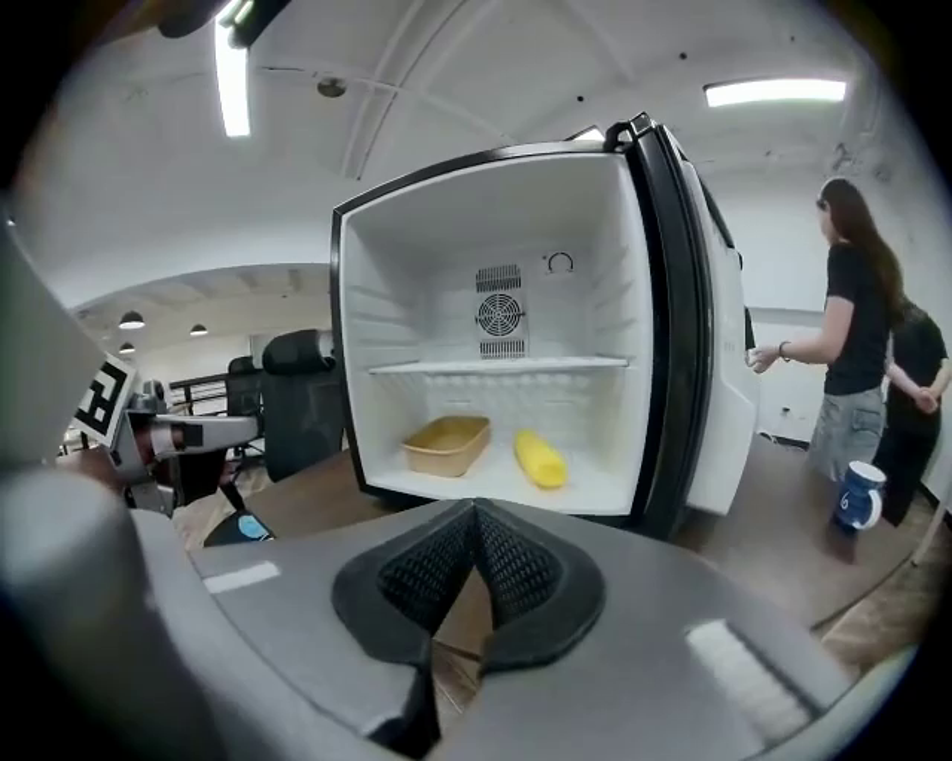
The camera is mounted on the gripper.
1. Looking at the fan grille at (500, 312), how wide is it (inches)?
3.3 in
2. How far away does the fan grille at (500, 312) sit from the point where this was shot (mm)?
433 mm
